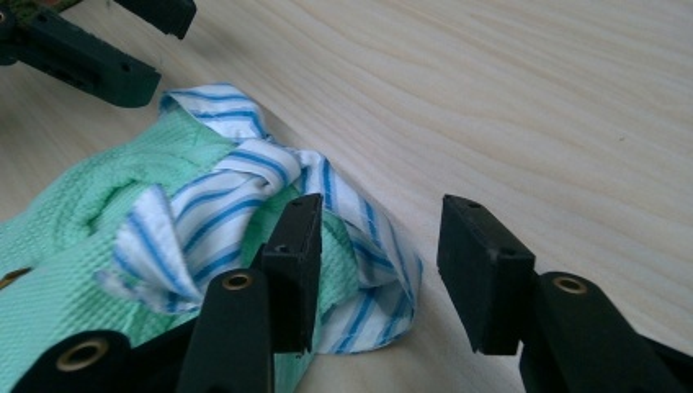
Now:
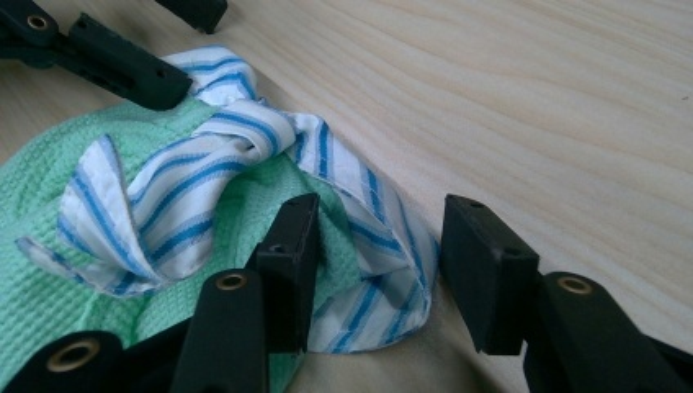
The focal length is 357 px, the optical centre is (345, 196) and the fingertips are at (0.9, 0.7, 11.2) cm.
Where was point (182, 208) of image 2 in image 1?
[215, 240]
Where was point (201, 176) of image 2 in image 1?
[230, 212]
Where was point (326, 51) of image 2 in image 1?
[324, 91]
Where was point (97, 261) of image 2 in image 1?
[142, 282]
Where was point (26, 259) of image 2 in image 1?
[82, 281]
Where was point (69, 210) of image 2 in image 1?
[123, 243]
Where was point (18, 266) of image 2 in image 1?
[74, 286]
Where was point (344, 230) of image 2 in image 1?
[346, 247]
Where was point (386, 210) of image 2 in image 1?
[381, 236]
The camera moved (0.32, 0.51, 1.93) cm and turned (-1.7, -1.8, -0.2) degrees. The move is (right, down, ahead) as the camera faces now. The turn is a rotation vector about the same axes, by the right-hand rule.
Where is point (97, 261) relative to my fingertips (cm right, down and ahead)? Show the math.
In image 1: (142, 282)
Lens distortion: small
With the camera's turn undone = (142, 282) rotated by (1.7, 1.8, 0.2) degrees = (158, 269)
Disparity in x = 158 − 97 = 61 px
Pixels from centre = 158 − 345 = -187 px
Depth = (focal length × move right − pixels from centre × move ahead) ÷ disparity = (357 × 0.32 − (-187) × 1.93) ÷ 61 = (114.24 − (-360.91)) ÷ 61 = 475.15 ÷ 61 = 7.8 cm
Right of the camera = (x − centre x) × depth ÷ focal length = (97 − 345) × 7.8 ÷ 357 = -5.4 cm
Down from the camera = (y − centre y) × depth ÷ focal length = (261 − 196) × 7.8 ÷ 357 = 1.4 cm
Offset = (right, down, depth) − fingertips = (-5.4, 1.4, 7.8) − (0.9, 0.7, 11.2) = (-6.3, 0.7, -3.4) cm
Is that point where the fingertips would close? no
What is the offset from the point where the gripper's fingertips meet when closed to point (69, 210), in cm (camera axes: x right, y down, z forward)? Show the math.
In image 1: (123, 243)
Lens distortion: small
With the camera's turn undone = (123, 243) rotated by (1.7, 1.8, 0.2) degrees = (139, 231)
Disparity in x = 139 − 69 = 70 px
Pixels from centre = 139 − 345 = -206 px
Depth = (focal length × move right − pixels from centre × move ahead) ÷ disparity = (357 × 0.32 − (-206) × 1.93) ÷ 70 = (114.24 − (-397.58)) ÷ 70 = 511.82 ÷ 70 = 7.3 cm
Right of the camera = (x − centre x) × depth ÷ focal length = (69 − 345) × 7.3 ÷ 357 = -5.6 cm
Down from the camera = (y − centre y) × depth ÷ focal length = (210 − 196) × 7.3 ÷ 357 = 0.3 cm
Offset = (right, down, depth) − fingertips = (-5.6, 0.3, 7.3) − (0.9, 0.7, 11.2) = (-6.5, -0.4, -3.9) cm
Is that point where the fingertips would close? no
